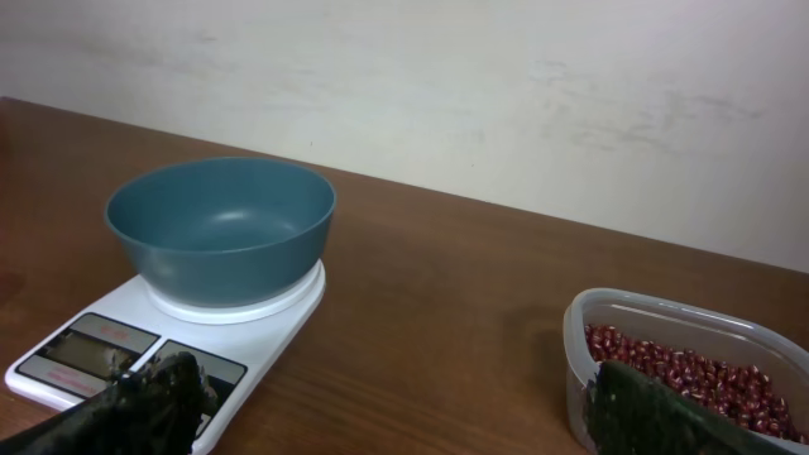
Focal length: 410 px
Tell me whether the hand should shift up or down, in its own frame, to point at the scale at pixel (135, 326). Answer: Down.
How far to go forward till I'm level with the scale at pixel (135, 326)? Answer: 17.2 cm.
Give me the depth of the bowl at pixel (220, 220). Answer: 39.4 cm.
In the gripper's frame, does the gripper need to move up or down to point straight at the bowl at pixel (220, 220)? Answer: Down.
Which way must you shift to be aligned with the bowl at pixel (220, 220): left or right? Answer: Left.
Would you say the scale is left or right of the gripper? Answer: Left.
